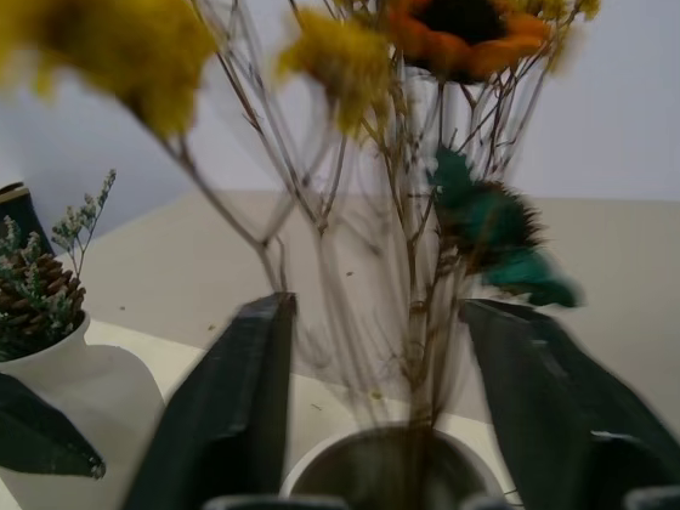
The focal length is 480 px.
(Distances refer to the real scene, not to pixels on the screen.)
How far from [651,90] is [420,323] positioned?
0.50m

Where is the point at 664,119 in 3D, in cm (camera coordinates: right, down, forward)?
(34.1, -14.2, 49.8)

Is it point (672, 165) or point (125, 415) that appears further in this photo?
point (672, 165)

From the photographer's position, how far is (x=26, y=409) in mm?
129

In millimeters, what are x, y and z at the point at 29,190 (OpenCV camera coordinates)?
(-764, -160, 1180)

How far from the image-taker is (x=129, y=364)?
9.18 inches

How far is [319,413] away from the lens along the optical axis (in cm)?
34.1

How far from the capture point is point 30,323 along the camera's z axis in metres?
0.22

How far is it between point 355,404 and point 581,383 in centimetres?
28.9

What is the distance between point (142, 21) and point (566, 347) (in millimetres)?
109

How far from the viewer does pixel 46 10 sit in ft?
0.33

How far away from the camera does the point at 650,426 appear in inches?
2.57

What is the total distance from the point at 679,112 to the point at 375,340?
1.299 feet

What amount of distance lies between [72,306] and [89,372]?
35 millimetres

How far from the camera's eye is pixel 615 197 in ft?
1.80

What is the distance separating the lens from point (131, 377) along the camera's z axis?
229mm

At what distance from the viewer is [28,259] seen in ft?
0.72

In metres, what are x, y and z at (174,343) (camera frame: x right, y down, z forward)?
(-0.158, 0.084, 0.458)

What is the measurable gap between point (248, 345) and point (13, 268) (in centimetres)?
19.3
